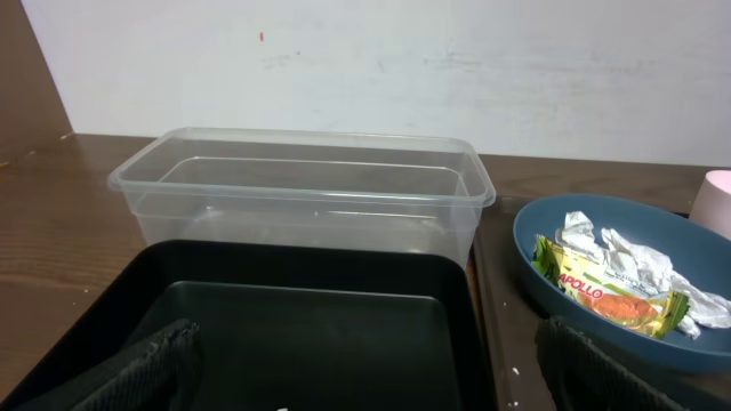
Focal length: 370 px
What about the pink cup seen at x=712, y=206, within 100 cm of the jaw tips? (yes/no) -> Yes.
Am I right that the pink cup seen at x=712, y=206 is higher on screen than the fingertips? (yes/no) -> Yes.
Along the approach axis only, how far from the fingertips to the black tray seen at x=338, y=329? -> 15.1 cm.
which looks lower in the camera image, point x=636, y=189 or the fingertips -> The fingertips.
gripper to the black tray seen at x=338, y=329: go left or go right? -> Left.
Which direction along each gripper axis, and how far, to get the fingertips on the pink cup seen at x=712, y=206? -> 32.5 cm right; 8.0 cm down; 24.2 cm forward.
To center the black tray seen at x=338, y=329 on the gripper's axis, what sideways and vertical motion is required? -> 2.3 cm left; 14.6 cm down.
